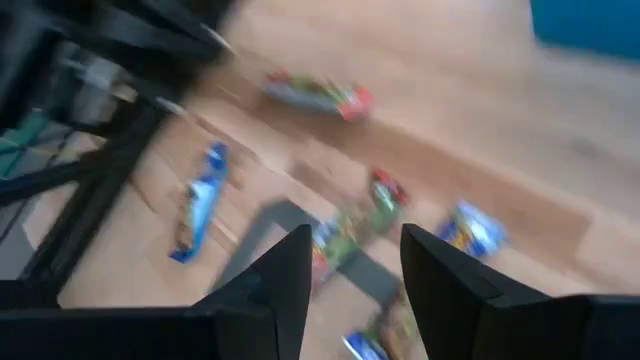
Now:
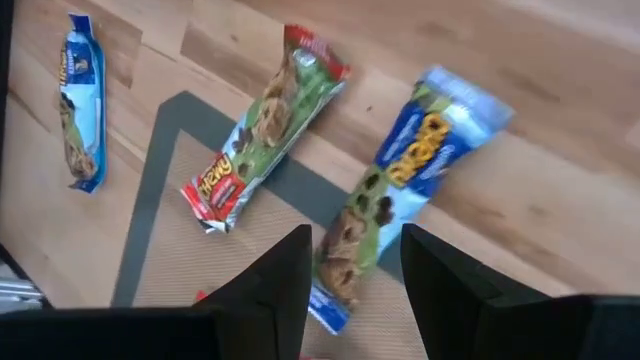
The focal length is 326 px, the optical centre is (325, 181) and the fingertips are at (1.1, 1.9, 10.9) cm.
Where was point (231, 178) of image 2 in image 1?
[319, 261]
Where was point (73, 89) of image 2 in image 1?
[200, 186]
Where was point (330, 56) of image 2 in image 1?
[398, 189]
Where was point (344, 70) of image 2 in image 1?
[405, 197]
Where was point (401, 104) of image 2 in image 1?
[439, 220]
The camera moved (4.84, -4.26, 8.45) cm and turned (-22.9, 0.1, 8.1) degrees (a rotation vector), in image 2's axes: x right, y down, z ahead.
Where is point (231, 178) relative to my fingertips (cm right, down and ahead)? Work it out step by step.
Same point in image 1: (319, 261)
Lens distortion: small
Corrected for the turn = (319, 261) rotated by (22.9, -0.1, -8.1) degrees = (320, 129)
Disparity in x = 320 - 231 = 89 px
Pixels from centre = 320 - 325 = -5 px
Depth = (focal length · move right - pixels from centre · move ahead) / disparity = (326 · 4.84 - (-5) · 8.45) / 89 = (1577.84 - (-42.25)) / 89 = 1620.09 / 89 = 18.2 cm
Right of the camera = (x - centre x) · depth / focal length = (231 - 325) · 18.2 / 326 = -5.2 cm
Down from the camera = (y - centre y) · depth / focal length = (178 - 181) · 18.2 / 326 = -0.2 cm
Offset = (right, down, depth) - fingertips = (-5.2, -0.2, 18.2) - (1.1, 1.9, 10.9) = (-6.3, -2.1, 7.3) cm
Would the fingertips close on that exact spot? no
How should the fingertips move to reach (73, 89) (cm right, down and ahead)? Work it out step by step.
Same point in image 1: (200, 186)
Lens distortion: small
Corrected for the turn = (200, 186) rotated by (22.9, -0.1, -8.1) degrees = (183, 69)
Disparity in x = 183 - 73 = 110 px
Pixels from centre = 183 - 325 = -142 px
Depth = (focal length · move right - pixels from centre · move ahead) / disparity = (326 · 4.84 - (-142) · 8.45) / 110 = (1577.84 - (-1199.9)) / 110 = 2777.74 / 110 = 25.3 cm
Right of the camera ≈ -19.9 cm
Down from the camera ≈ -7.2 cm
Offset = (right, down, depth) - fingertips = (-19.9, -7.2, 25.3) - (1.1, 1.9, 10.9) = (-21.0, -9.1, 14.4) cm
Would the fingertips close on that exact spot? no
